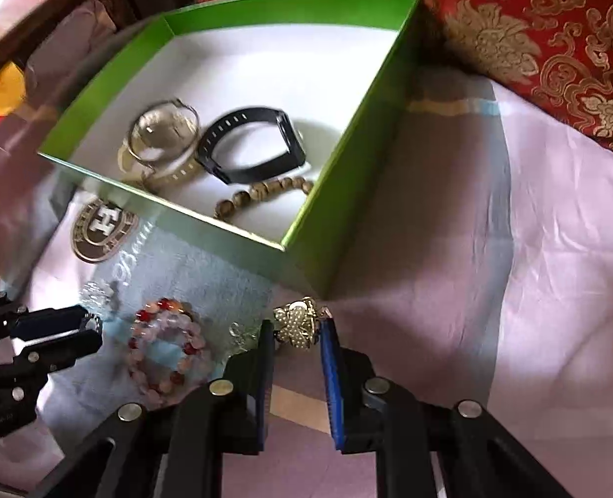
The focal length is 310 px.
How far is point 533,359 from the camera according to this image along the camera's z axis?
0.349 ft

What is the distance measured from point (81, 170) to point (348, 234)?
0.16 metres

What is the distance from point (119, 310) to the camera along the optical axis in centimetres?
18.0

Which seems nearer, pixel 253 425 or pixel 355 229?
pixel 253 425

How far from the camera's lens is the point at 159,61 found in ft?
0.87

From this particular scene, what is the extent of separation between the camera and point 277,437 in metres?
0.13

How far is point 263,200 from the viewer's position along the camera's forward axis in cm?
18.7

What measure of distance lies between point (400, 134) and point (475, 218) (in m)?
0.08

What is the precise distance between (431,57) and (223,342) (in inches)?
10.20

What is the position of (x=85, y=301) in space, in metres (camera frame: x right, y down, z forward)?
(-0.172, 0.041, 0.189)

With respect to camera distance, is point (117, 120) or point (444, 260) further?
point (117, 120)

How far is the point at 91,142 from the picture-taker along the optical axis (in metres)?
0.23

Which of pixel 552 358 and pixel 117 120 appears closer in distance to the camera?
pixel 552 358

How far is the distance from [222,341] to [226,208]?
0.269 feet

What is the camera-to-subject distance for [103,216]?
0.731 ft

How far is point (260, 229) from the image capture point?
0.18 metres

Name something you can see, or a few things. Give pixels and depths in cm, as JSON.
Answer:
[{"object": "bedsheet", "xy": [528, 275], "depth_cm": 12.6}]

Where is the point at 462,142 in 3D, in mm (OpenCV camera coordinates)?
(101, -68, 168)
